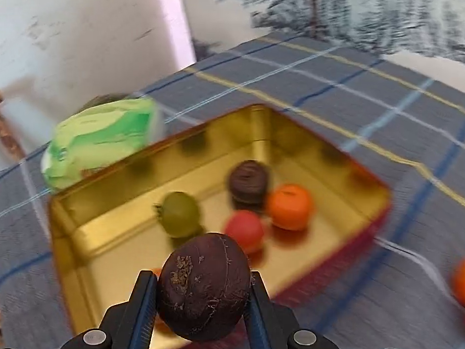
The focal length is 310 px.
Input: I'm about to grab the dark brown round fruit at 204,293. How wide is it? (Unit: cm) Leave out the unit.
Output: 3.4
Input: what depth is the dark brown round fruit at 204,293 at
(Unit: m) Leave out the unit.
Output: 0.101
